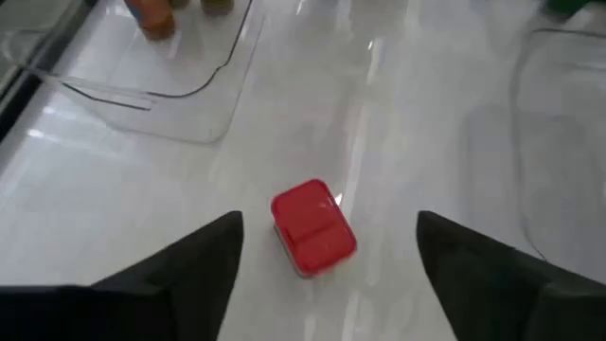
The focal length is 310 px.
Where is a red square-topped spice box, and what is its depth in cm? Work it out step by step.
Pixel: (312, 227)
Endpoints: (292, 188), (332, 266)
Size in the image = sqrt((332 - 292)**2 + (266 - 188)**2) = 88 px
Physical size ~ 6.6 cm
Depth = focal length * physical size / size in the image = 310 * 6.6 / 88 = 23.2 cm
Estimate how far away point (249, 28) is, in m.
0.40
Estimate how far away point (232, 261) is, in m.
0.10
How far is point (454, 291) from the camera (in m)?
0.08
